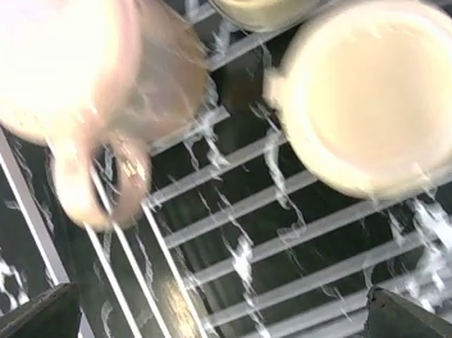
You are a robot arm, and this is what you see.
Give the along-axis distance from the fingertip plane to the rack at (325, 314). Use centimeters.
Roughly 9.2 centimeters.
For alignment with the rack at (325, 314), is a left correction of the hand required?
No.
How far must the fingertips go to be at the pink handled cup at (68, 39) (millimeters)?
Roughly 130 millimeters.
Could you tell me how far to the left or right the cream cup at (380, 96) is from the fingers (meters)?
Right by 0.067 meters.
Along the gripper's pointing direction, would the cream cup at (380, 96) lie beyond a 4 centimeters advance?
Yes.
